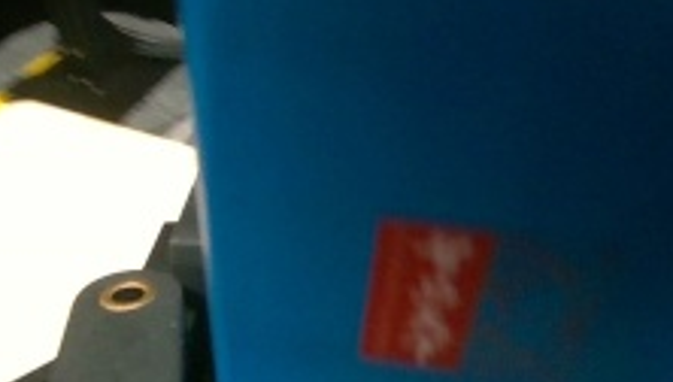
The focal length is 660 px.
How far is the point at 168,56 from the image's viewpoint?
5.010 ft

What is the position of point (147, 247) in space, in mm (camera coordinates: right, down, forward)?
(-98, 28, 342)

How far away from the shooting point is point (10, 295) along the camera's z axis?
1.053ft

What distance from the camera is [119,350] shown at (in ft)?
0.232

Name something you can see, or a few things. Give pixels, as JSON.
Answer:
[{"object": "blue glossy book", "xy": [525, 210]}]

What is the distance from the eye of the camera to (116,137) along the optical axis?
0.401 m

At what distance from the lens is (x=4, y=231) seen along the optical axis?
13.69 inches

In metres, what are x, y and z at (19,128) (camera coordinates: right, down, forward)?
(-0.199, -0.039, 0.407)

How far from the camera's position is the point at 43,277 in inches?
12.94

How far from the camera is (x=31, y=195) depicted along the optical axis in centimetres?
36.6

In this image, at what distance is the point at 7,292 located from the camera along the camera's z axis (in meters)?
0.322
